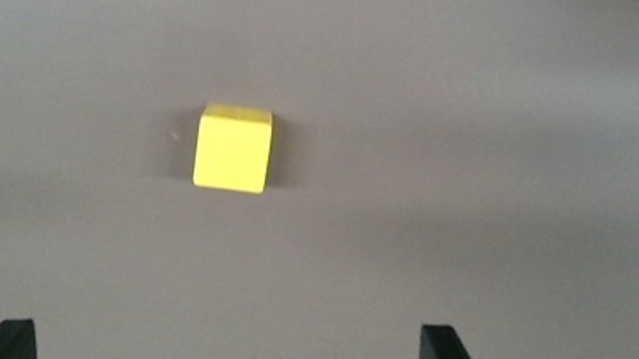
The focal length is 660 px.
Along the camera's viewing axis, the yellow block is 44.6 centimetres out.
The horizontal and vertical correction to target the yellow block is 1.6 centimetres to the left and 0.6 centimetres up.
